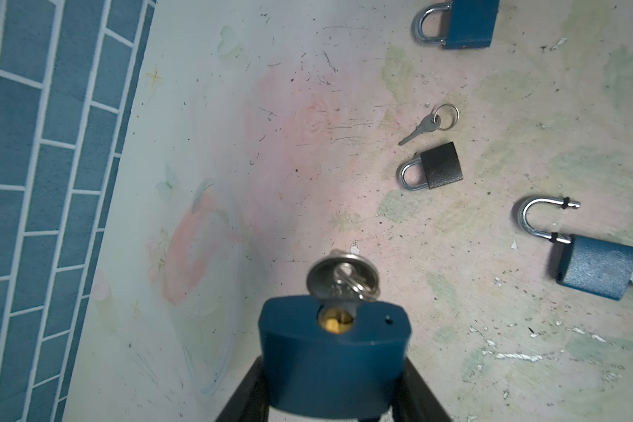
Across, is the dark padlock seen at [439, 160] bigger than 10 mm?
Yes

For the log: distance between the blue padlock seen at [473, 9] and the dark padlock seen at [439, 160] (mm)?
117 mm

